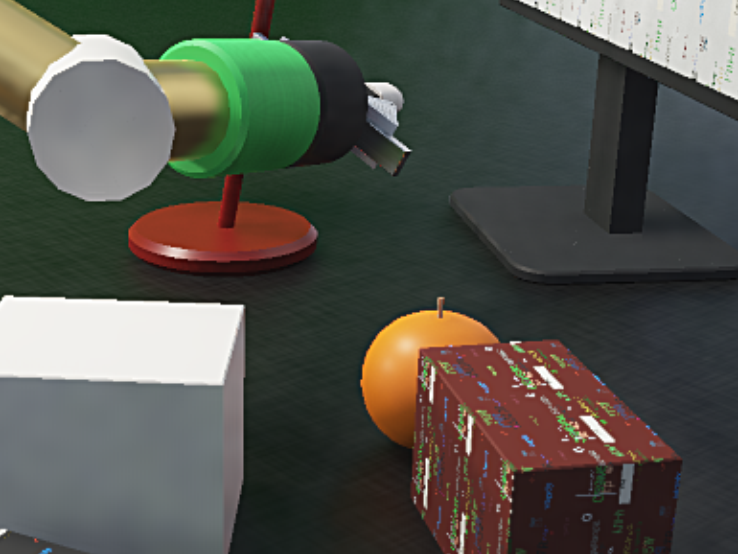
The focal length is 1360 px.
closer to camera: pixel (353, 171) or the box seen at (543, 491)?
The box seen at (543, 491)

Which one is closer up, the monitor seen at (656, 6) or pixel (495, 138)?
The monitor seen at (656, 6)

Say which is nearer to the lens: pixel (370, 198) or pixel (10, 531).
Pixel (10, 531)

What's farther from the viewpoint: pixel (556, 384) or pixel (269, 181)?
Pixel (269, 181)

